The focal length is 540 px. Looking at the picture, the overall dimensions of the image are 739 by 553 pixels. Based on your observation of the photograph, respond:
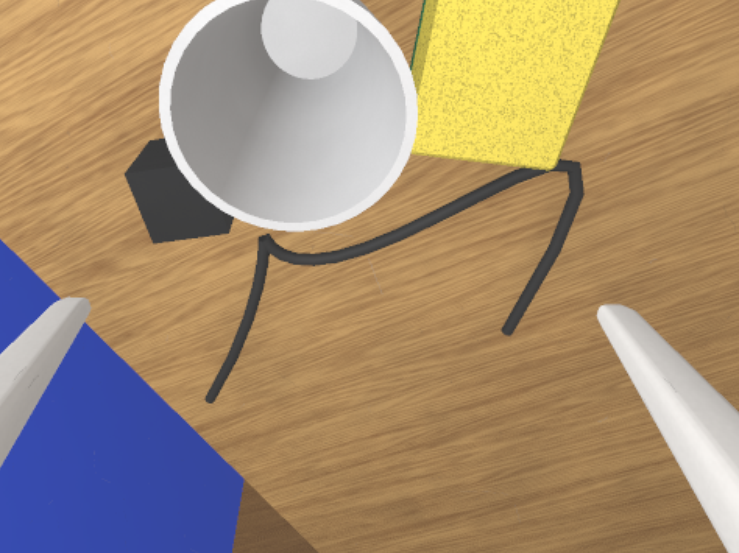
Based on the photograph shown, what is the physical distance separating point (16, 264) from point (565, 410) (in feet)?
2.115

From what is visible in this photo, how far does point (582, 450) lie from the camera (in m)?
0.418

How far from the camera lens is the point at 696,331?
0.348 meters

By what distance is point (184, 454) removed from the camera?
82.9 cm

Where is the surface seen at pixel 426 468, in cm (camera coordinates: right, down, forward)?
(4.1, 14.4, 42.5)

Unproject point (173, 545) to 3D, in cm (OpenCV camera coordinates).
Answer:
(-27.0, 36.7, 74.4)

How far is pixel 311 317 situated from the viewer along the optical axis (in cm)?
32.9

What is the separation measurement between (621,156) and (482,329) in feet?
0.415

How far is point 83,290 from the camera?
0.310 metres

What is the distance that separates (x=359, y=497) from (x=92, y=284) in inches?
10.63

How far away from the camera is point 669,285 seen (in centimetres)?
32.6

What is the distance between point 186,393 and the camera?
367mm

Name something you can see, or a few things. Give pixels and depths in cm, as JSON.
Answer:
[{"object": "sponge", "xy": [518, 14], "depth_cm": 19.6}, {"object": "cube", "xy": [172, 198], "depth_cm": 23.4}, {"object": "cup", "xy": [289, 103], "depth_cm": 21.5}]

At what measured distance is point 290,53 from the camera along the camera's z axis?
23.0 cm
